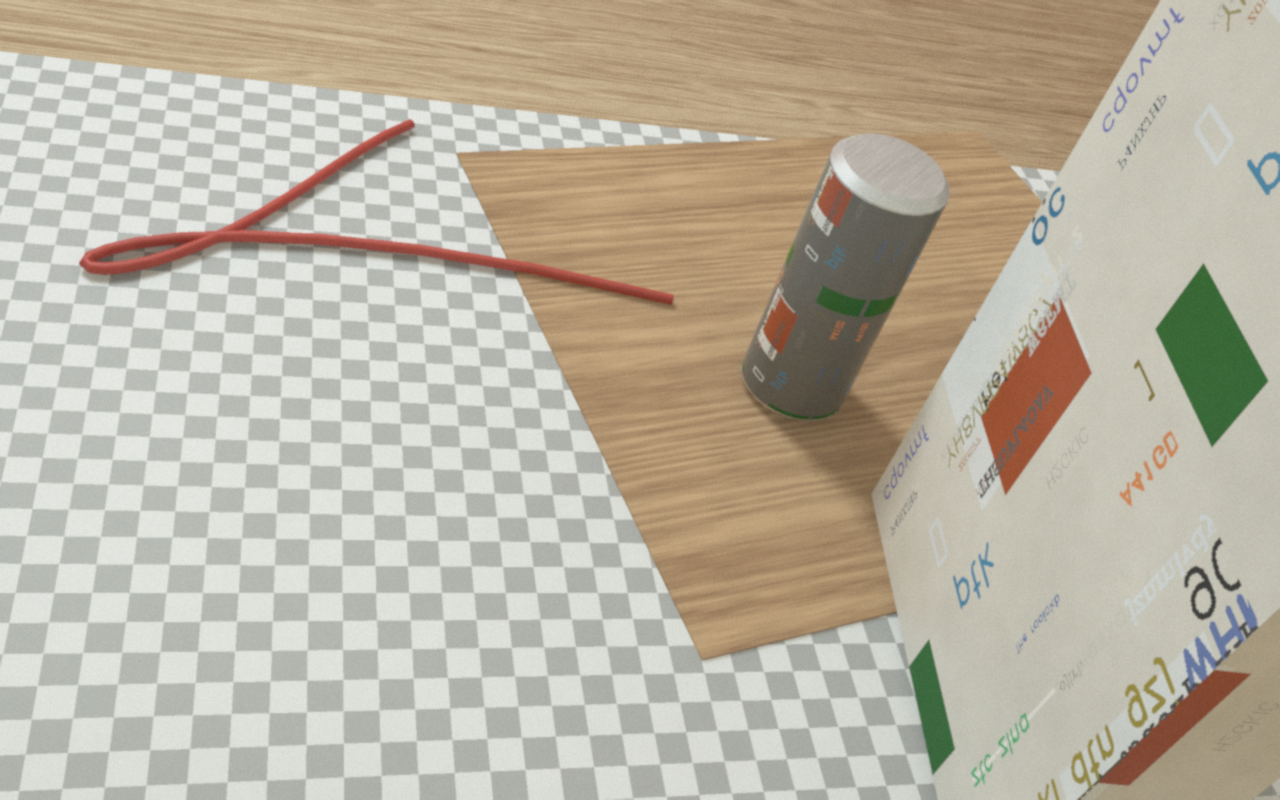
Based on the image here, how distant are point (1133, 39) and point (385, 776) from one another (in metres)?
2.731

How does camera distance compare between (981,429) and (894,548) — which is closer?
(981,429)

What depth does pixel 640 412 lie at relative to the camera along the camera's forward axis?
57.5cm

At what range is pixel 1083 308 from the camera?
418 mm

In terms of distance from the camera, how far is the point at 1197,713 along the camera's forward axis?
0.346m

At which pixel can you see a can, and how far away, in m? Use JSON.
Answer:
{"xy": [843, 274], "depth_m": 0.530}

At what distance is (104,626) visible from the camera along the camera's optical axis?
438 mm

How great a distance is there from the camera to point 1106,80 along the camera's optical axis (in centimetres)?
254.3

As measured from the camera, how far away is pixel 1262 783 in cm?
37.9

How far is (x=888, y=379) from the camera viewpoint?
63.4cm

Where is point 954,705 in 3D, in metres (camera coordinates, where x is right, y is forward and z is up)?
(0.118, 0.467, -0.115)

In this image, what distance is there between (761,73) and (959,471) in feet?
6.019

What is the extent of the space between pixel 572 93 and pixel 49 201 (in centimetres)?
150.9

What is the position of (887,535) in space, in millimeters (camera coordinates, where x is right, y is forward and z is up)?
(109, 549, -60)

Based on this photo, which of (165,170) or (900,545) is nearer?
(900,545)

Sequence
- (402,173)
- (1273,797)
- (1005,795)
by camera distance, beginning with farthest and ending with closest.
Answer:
(402,173)
(1273,797)
(1005,795)

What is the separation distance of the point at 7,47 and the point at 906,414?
160.6 cm

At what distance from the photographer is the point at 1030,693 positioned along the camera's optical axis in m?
0.416
